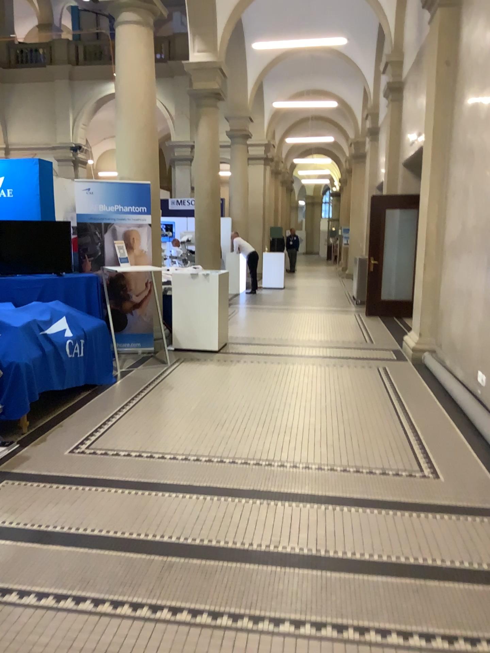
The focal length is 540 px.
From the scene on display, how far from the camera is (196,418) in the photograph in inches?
173

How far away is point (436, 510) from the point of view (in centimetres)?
296

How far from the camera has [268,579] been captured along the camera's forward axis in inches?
92.2

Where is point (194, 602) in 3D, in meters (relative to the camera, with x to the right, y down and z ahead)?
(-0.20, 1.14, 2.18)

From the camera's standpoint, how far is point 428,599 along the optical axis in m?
2.22

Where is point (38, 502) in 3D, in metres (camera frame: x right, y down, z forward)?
(-1.12, 1.00, 2.95)

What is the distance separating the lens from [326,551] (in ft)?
8.41

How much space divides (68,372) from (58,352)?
22cm

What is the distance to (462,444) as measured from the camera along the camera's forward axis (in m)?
3.94

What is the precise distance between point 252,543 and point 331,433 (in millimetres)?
1597

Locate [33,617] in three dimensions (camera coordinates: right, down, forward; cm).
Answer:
(-81, 114, 207)

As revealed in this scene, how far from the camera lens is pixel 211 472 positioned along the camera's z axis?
3.39 m

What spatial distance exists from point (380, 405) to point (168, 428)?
186 cm

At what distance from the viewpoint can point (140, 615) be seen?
6.90 feet

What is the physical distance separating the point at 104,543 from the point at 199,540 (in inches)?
17.7

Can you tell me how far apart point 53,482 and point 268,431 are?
161 centimetres

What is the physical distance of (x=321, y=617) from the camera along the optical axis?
2100 millimetres
